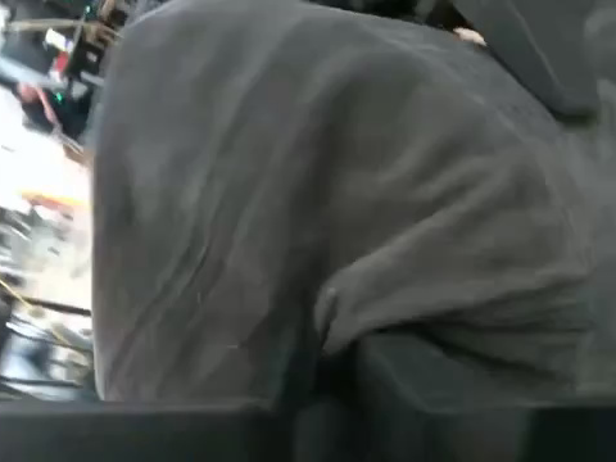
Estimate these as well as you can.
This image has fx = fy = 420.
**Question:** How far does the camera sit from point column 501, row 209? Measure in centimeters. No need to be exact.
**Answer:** 9 cm.

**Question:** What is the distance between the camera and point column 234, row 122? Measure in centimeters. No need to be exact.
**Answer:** 9 cm.

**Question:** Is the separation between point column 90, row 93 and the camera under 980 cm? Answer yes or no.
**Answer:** Yes.

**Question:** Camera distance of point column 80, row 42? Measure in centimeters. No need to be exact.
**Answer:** 410 cm.

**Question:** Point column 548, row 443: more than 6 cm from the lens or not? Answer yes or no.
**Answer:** No.

